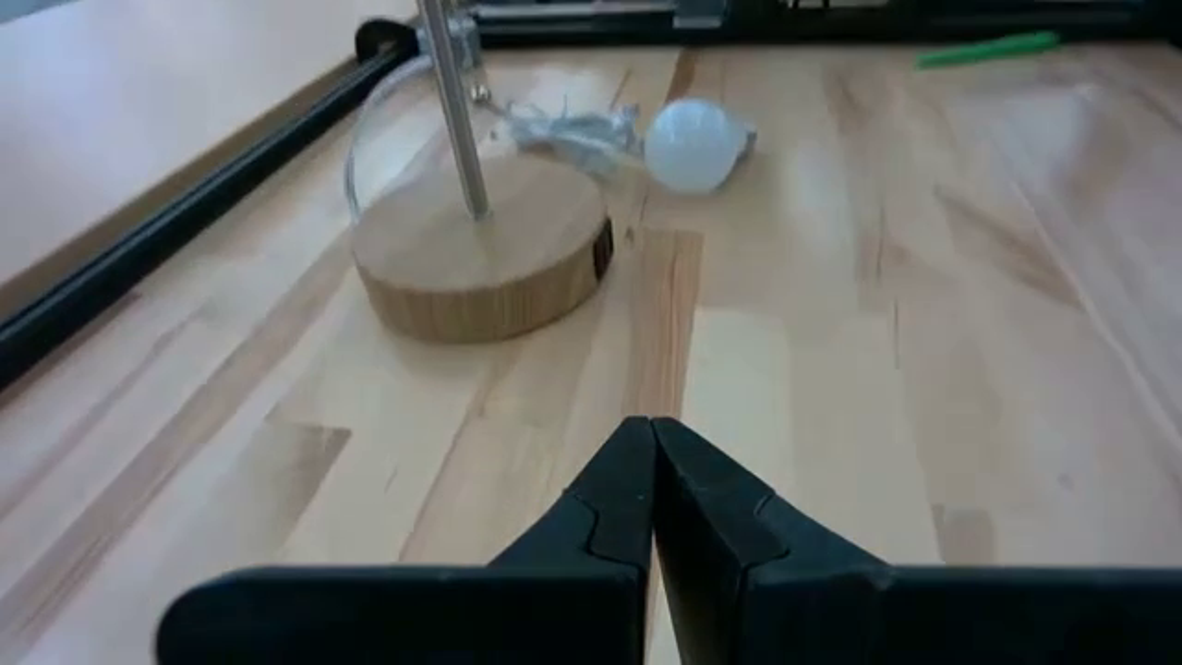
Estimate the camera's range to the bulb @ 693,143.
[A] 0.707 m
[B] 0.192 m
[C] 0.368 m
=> C
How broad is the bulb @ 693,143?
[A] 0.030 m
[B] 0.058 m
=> B
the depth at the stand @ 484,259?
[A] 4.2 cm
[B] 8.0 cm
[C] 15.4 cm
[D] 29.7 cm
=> D
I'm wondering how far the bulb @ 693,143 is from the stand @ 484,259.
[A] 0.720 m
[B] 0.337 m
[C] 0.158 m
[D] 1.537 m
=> C
